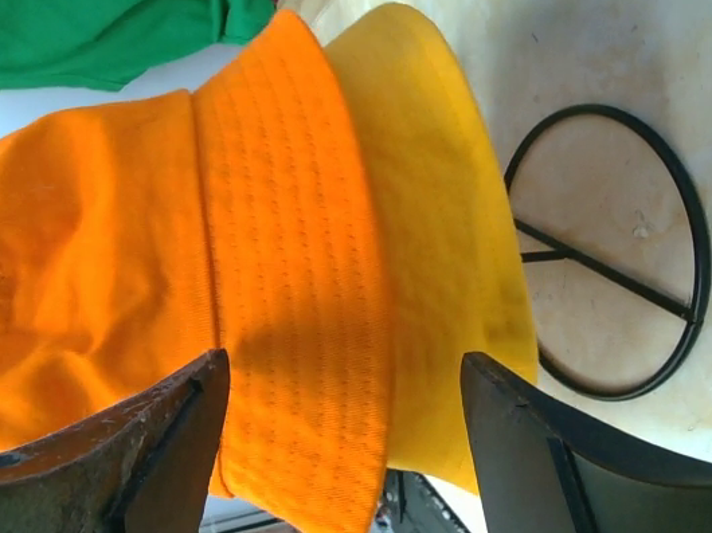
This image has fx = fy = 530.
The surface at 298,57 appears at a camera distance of 16.2 cm.
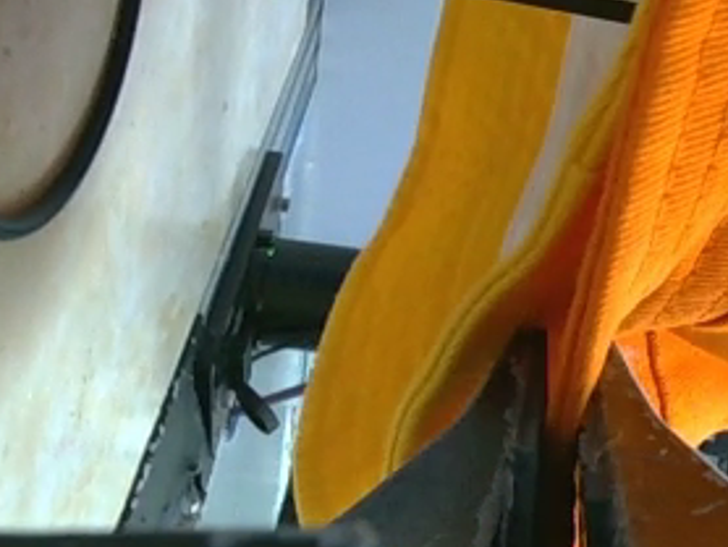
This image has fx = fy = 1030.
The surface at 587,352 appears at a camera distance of 12.4 cm.
